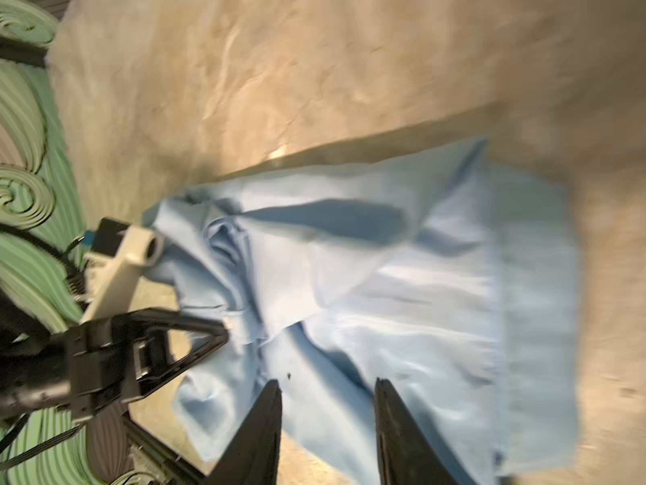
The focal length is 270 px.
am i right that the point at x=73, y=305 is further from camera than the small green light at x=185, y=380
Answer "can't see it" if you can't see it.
can't see it
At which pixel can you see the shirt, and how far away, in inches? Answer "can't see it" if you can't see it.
x=411, y=294, 6.5 inches
